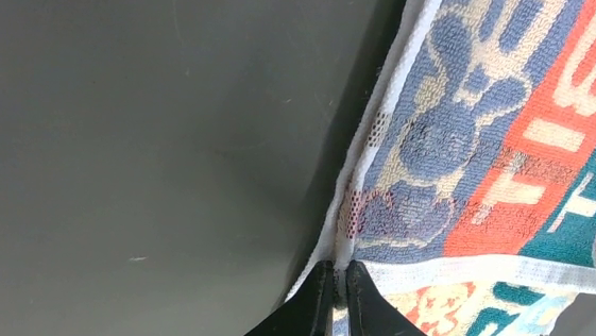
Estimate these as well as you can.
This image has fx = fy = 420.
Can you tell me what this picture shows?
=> A dark gripper is at the white edge of a colourful patterned cloth lying on a plain dark grey surface.
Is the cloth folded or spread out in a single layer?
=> It looks folded, with layers of its edges stacked together.
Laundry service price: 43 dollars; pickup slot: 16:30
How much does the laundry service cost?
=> 43 dollars
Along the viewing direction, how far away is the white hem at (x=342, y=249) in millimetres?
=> 147 mm.
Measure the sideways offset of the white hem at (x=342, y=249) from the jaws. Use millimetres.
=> 1 mm to the right.
